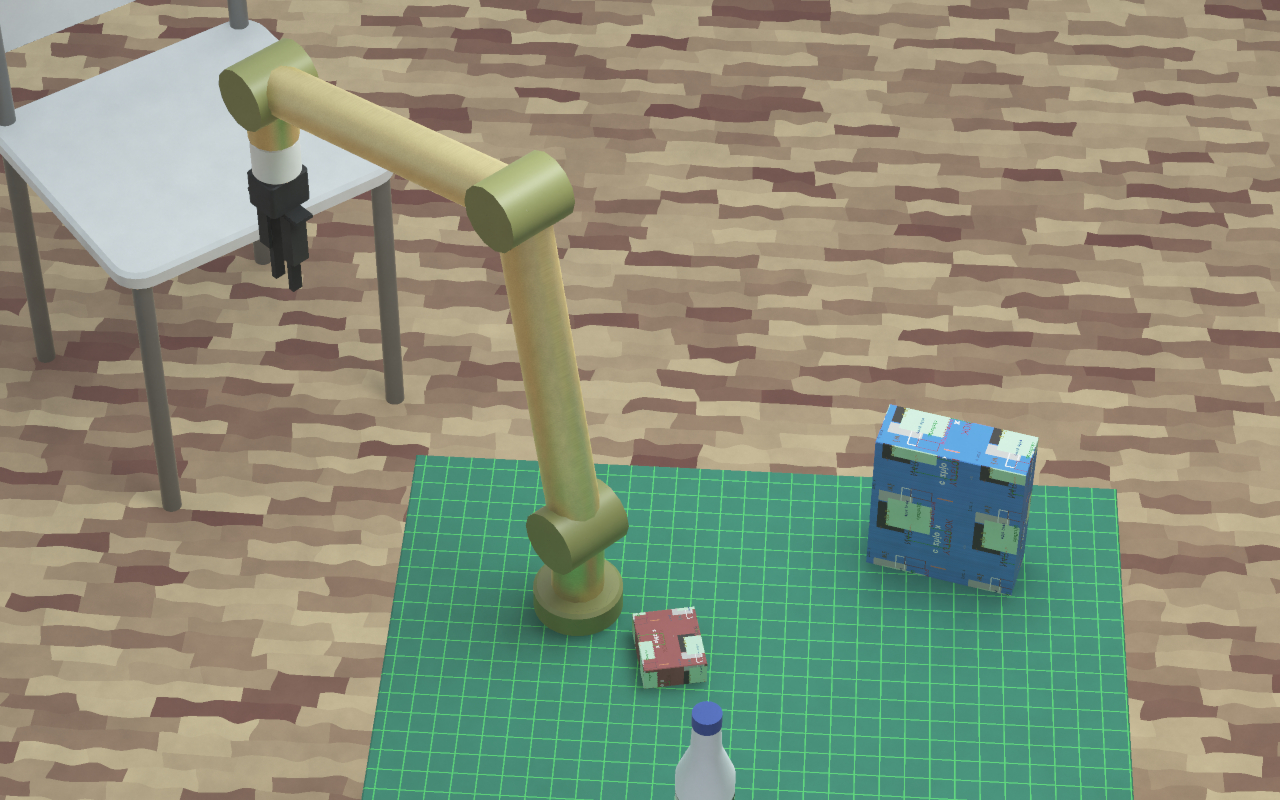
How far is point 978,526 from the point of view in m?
3.536

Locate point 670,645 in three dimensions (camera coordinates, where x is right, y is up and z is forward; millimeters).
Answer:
(33, -264, 3502)

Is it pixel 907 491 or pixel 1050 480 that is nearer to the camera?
pixel 907 491

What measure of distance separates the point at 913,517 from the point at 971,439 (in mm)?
118

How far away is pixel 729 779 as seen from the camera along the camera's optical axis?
3.223m

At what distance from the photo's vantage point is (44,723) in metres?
4.401

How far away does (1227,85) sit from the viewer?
5.389 meters

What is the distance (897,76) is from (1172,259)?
1.987 ft

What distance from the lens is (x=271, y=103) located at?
3496 millimetres

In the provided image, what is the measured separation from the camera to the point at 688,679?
3.497 meters

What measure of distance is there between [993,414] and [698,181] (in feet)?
2.236

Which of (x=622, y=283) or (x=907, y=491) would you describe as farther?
(x=622, y=283)

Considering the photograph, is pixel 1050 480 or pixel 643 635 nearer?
pixel 643 635

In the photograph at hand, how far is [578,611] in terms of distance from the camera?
11.581 ft

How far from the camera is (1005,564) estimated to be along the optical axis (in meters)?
3.563

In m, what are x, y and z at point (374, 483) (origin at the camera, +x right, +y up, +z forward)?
(-0.385, -0.121, 4.727)

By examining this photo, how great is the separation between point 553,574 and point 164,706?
3.514 feet

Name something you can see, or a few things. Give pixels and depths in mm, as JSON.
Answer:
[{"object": "box", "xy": [669, 647], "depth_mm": 3500}]
